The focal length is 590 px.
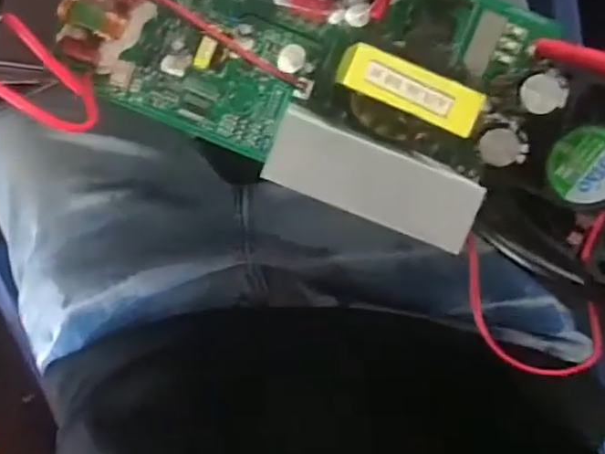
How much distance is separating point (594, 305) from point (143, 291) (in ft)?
0.965

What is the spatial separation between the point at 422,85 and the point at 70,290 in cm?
33.4

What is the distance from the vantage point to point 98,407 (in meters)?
0.407

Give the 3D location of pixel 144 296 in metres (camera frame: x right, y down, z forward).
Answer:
(-0.111, 0.045, 0.421)

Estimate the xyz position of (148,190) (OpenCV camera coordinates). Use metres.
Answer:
(-0.122, -0.031, 0.459)

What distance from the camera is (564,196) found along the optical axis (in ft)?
0.712

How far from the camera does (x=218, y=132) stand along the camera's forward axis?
238 millimetres

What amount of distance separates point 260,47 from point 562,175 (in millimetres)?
123

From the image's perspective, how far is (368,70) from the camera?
0.184 m

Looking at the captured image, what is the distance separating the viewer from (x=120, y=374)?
1.359 ft

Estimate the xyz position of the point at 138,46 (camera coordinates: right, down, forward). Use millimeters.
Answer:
(-68, -74, 228)

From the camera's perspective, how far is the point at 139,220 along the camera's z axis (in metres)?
0.452

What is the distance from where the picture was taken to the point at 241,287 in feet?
1.413

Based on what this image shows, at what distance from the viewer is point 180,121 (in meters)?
0.237

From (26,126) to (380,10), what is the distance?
1.218 feet

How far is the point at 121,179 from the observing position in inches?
18.22

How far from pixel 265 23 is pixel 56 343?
327 millimetres
